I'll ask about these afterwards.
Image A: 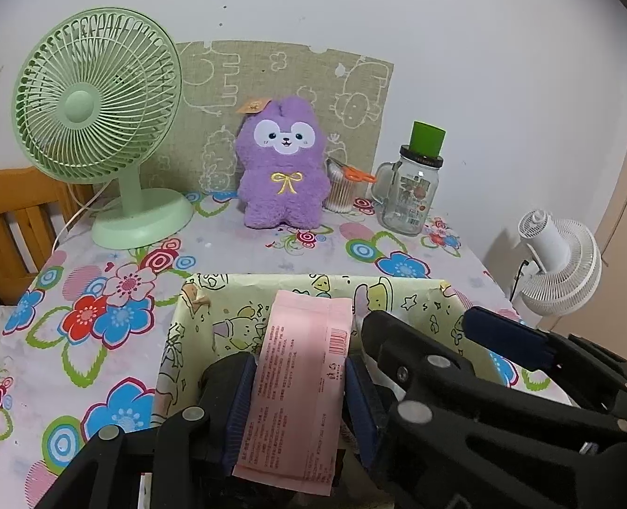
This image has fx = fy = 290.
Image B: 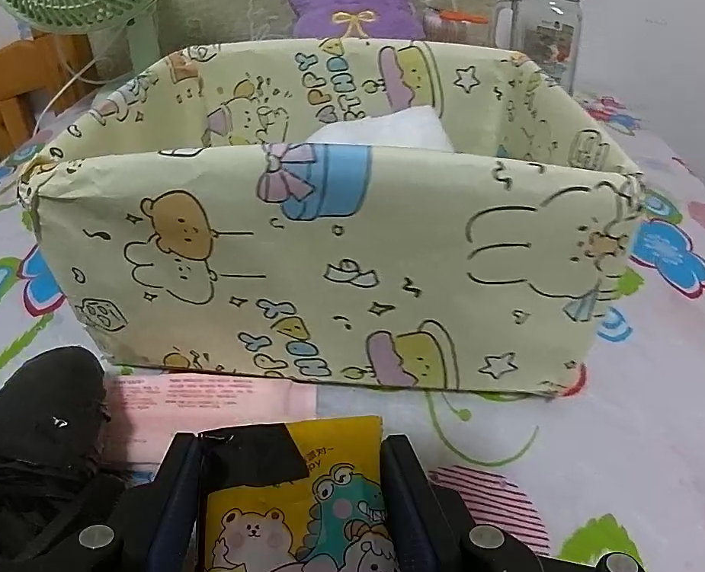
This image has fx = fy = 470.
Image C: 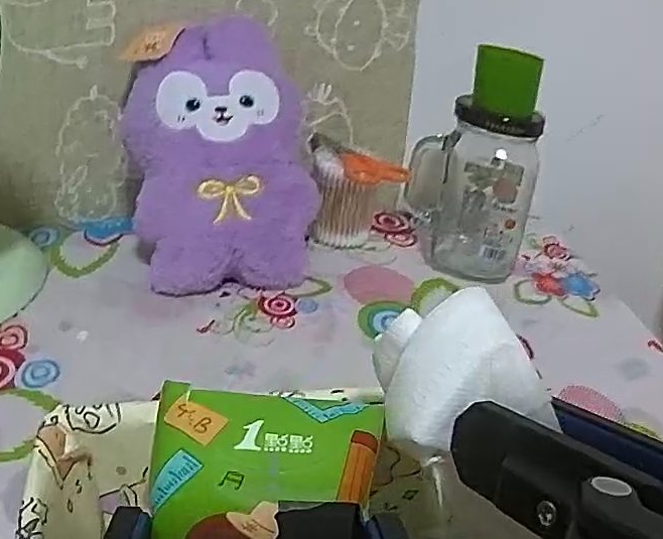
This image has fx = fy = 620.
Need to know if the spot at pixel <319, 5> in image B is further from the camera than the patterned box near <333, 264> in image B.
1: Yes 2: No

1

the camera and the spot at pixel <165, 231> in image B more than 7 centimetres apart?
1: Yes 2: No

1

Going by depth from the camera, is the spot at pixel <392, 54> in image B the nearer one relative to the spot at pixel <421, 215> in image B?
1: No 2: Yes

1

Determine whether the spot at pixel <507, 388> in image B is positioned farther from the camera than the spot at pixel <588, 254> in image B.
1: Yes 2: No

1

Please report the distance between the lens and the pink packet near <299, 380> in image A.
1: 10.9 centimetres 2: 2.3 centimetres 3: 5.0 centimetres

1

